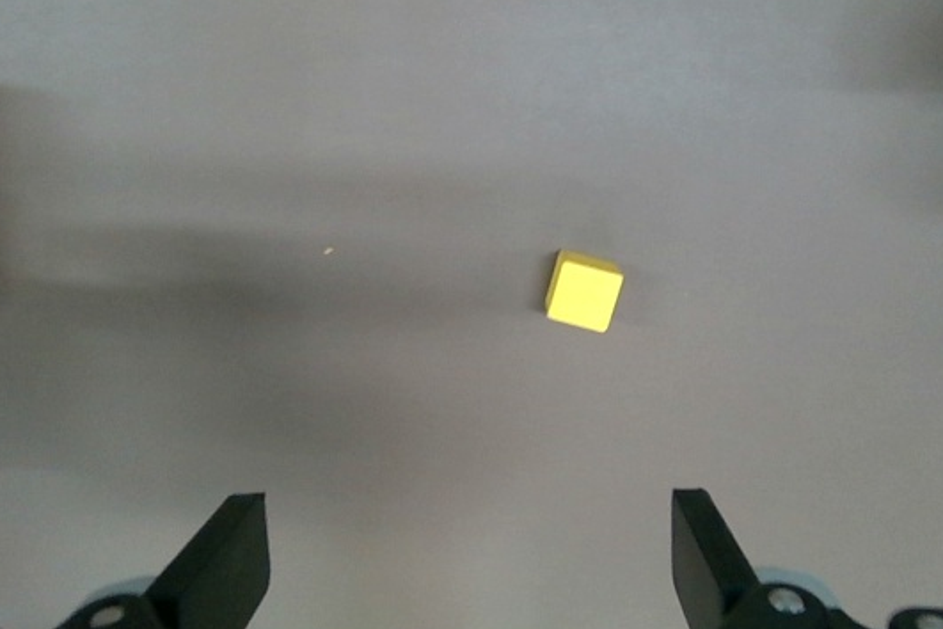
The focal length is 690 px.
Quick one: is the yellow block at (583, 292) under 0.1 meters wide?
yes
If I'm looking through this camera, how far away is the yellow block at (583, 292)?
0.549 meters
